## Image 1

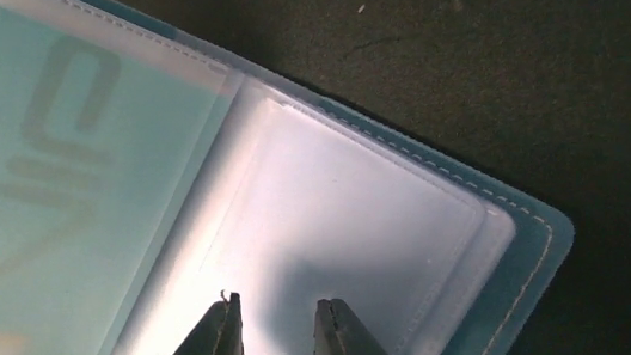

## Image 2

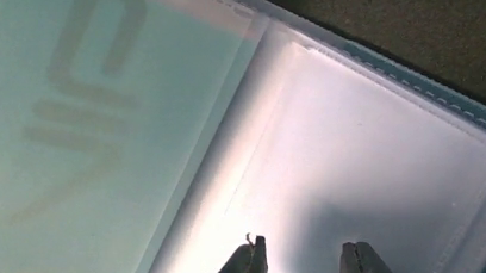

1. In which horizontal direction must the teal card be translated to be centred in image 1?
Right.
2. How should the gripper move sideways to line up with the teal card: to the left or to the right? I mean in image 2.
Left.
